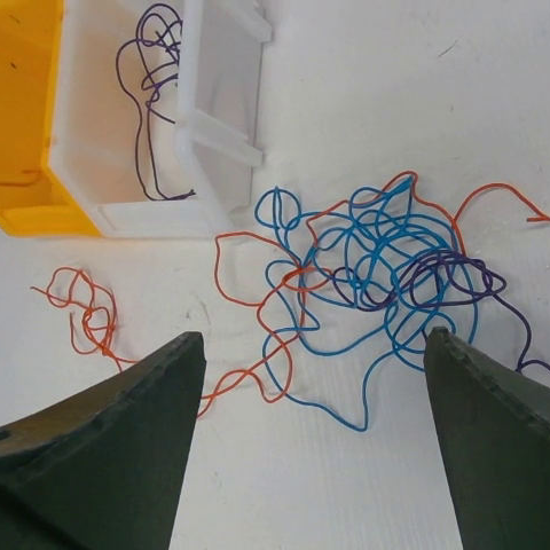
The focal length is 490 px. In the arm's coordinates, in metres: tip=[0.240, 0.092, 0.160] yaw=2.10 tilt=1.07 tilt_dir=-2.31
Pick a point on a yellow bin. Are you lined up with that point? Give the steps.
Yellow bin: at (1, 174)
Spot straight below the gripper: (430, 334)
Offset right in the image: about -0.343 m
Offset up in the image: about 0.132 m
Image right, in the arm's axes = (cos(yaw), sin(yaw)) = (cos(2.10), sin(2.10)) = (-0.505, 0.863)
Image up, in the arm's axes = (-sin(yaw), cos(yaw)) = (-0.863, -0.505)
Move = offset right * image right + offset up * image up = -0.343 * (-0.505, 0.863) + 0.132 * (-0.863, -0.505) = (0.059, -0.363) m
Target = tip + move = (0.240, 0.092) + (0.059, -0.363) = (0.299, -0.271) m
Length of the move = sqrt(0.059^2 + (-0.363)^2) = 0.368 m
Lined up (within 0.02 m)? 0.368 >= 0.02, so no
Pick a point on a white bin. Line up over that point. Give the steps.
White bin: at (207, 155)
Spot straight below the gripper: (430, 334)
Offset right in the image: about -0.113 m
Offset up in the image: about 0.106 m
Image right, in the arm's axes = (cos(yaw), sin(yaw)) = (cos(2.10), sin(2.10)) = (-0.505, 0.863)
Image up, in the arm's axes = (-sin(yaw), cos(yaw)) = (-0.863, -0.505)
Move = offset right * image right + offset up * image up = -0.113 * (-0.505, 0.863) + 0.106 * (-0.863, -0.505) = (-0.034, -0.151) m
Target = tip + move = (0.240, 0.092) + (-0.034, -0.151) = (0.206, -0.059) m
Length of the move = sqrt((-0.034)^2 + (-0.151)^2) = 0.155 m
Lined up before the move (within 0.02 m)? 0.155 >= 0.02, so no
